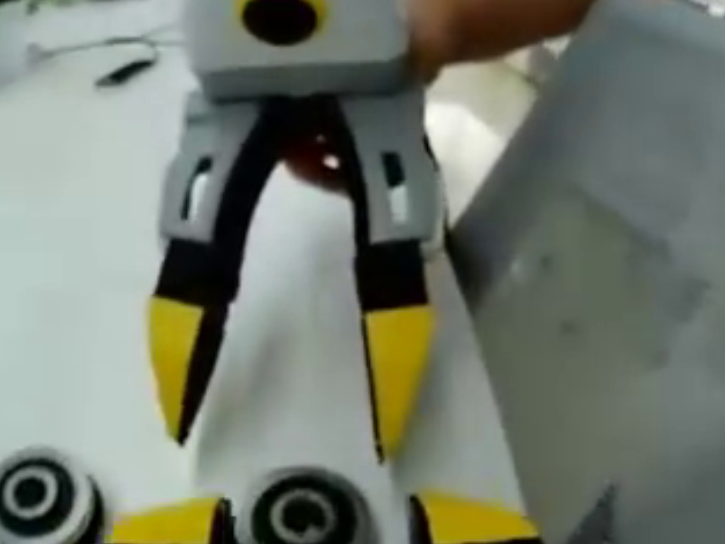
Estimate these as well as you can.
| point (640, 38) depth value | 19.7 centimetres |
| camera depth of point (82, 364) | 19.0 centimetres |
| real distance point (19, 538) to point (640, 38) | 32.6 centimetres |
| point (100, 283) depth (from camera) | 23.4 centimetres |
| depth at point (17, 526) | 10.9 centimetres |
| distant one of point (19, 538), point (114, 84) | Point (114, 84) |
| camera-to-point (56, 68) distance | 61.8 centimetres |
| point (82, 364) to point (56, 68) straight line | 66.3 centimetres |
